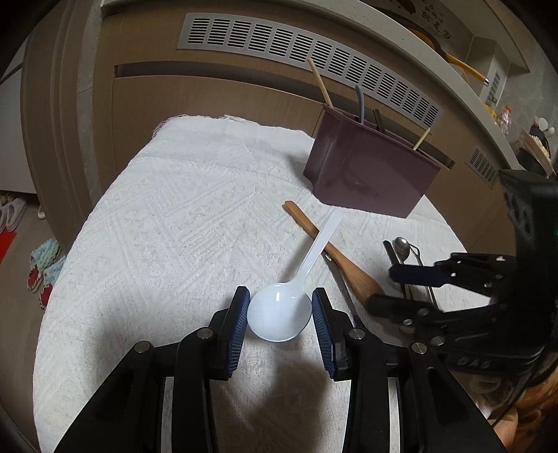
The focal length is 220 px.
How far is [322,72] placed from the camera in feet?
1.007

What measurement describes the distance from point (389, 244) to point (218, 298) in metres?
0.207

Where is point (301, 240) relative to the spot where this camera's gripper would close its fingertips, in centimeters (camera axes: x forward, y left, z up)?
(6.7, -2.0, 3.0)

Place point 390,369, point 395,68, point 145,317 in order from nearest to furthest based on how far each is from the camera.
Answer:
point 390,369
point 145,317
point 395,68

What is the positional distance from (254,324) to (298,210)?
132 millimetres

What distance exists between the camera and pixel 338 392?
107 millimetres

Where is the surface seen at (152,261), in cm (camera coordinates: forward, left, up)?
(13.6, 9.2, -1.9)

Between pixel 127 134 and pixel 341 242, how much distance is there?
0.471 metres

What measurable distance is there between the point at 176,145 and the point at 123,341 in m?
0.259

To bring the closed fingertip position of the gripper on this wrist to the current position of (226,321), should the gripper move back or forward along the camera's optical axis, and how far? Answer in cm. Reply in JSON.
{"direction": "back", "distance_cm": 4.4}

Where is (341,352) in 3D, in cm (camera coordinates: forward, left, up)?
(7.1, -2.4, -4.5)

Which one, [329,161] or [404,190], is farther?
[404,190]

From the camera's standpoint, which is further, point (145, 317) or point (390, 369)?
point (145, 317)

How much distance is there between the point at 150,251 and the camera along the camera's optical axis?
140 millimetres

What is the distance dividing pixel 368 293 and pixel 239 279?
105 millimetres

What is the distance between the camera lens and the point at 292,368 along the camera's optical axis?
0.114m

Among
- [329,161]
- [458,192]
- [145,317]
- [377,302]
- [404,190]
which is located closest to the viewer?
[145,317]

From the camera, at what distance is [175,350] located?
7.0 cm

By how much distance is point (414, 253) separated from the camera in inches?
9.64

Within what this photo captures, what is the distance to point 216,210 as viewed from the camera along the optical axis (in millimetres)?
192

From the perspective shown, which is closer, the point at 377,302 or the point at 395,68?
the point at 377,302

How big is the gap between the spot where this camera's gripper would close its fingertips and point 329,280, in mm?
60

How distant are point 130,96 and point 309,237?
44.1 centimetres

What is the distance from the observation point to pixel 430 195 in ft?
1.743

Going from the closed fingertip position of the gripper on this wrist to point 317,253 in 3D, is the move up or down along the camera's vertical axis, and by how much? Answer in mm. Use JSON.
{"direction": "up", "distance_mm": 21}

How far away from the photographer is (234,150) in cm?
28.6

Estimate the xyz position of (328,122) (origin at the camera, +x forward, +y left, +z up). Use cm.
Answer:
(22.7, -5.8, 13.5)
